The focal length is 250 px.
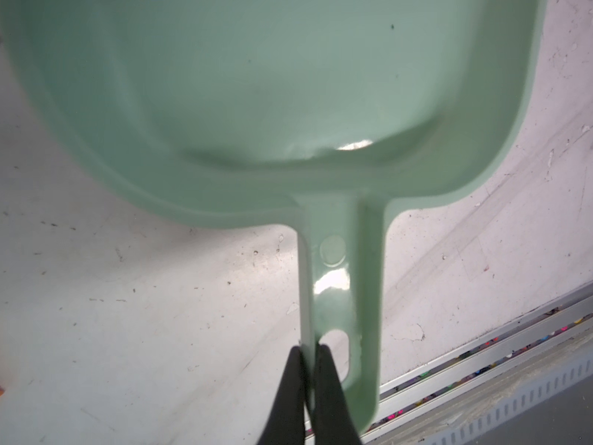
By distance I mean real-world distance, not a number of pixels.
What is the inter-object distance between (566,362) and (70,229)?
44.1 centimetres

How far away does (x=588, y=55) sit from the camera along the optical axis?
0.153 m

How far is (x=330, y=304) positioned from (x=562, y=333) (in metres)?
0.316

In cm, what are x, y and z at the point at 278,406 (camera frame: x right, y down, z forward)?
(-0.5, 4.6, 6.9)

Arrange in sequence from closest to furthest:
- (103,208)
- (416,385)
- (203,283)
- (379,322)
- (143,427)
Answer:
1. (379,322)
2. (103,208)
3. (203,283)
4. (143,427)
5. (416,385)

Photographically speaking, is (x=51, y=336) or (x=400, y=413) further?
(x=400, y=413)

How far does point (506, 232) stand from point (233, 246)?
203 millimetres

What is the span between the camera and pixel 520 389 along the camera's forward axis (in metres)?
0.250

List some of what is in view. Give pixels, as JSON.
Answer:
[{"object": "mint green dustpan", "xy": [270, 96]}]

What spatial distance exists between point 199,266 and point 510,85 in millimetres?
162

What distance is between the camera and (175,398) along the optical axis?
173 millimetres

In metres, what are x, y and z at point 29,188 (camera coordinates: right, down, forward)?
(-0.123, -0.015, 0.123)

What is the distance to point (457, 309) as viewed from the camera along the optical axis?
19.8cm

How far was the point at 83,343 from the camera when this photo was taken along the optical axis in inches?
5.93

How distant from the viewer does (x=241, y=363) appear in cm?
17.4

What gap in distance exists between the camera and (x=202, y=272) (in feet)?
0.493

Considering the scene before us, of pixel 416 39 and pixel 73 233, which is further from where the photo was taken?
pixel 73 233

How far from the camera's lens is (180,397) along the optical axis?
0.174m
